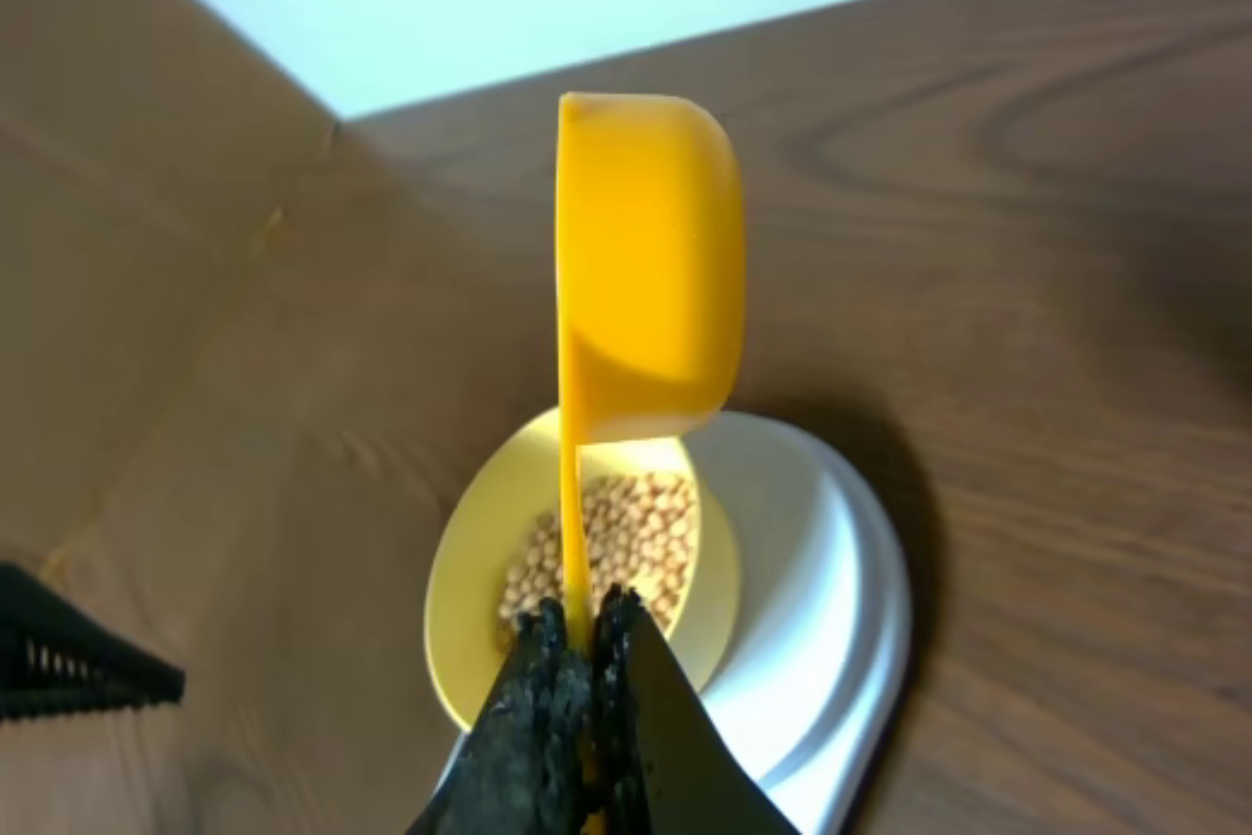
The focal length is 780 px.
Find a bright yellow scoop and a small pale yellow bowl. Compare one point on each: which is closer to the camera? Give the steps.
Bright yellow scoop: at (651, 198), depth ≈ 11.7 cm
Small pale yellow bowl: at (511, 494), depth ≈ 29.8 cm
Compare the depths: 11.7 < 29.8
Closer: bright yellow scoop
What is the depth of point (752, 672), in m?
0.240
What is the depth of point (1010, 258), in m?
0.294
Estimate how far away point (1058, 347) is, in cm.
26.7
